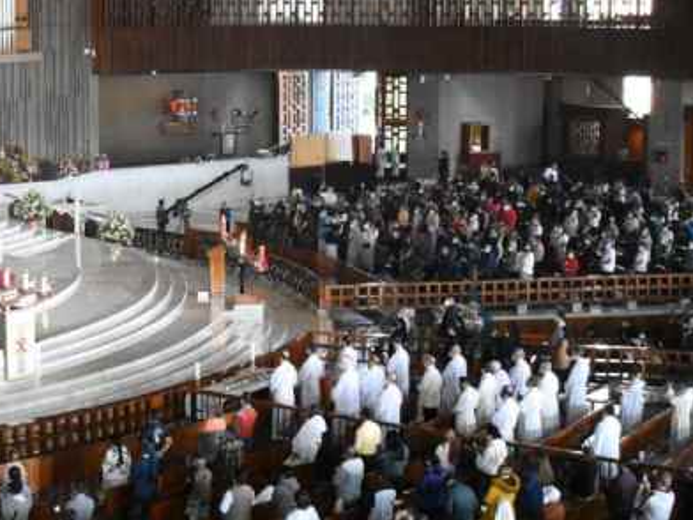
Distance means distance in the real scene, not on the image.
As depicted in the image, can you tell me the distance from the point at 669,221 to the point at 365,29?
10033mm

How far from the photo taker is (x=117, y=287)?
24.7m

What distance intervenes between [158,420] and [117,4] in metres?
20.1

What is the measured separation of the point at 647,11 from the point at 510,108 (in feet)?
21.9

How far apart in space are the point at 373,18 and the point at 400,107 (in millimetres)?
4546

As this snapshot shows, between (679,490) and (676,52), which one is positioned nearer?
(679,490)

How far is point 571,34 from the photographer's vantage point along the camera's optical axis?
34932mm

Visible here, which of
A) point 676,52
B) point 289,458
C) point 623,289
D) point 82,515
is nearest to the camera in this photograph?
point 82,515

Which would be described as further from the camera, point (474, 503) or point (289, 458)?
point (289, 458)

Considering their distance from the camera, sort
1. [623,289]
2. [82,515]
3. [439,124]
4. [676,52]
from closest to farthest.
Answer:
[82,515], [623,289], [676,52], [439,124]

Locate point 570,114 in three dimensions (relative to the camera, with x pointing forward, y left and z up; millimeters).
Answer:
(42511, -5008, 3317)

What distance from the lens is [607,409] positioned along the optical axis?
56.2 feet

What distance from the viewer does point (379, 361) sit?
19.6 metres

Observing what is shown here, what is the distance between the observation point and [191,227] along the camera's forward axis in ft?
110

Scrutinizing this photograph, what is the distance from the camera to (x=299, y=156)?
40.5 meters

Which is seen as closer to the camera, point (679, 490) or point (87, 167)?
point (679, 490)

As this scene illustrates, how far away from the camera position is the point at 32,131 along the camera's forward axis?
35.5 metres

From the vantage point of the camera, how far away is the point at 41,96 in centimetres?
3566

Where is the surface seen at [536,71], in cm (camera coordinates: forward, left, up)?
(3564, -358, 360)

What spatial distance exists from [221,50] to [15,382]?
61.1 feet

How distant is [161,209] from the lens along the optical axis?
32.3 meters

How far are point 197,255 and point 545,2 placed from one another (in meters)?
10.8

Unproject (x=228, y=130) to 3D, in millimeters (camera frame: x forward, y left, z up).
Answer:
(40236, 2575, 2848)
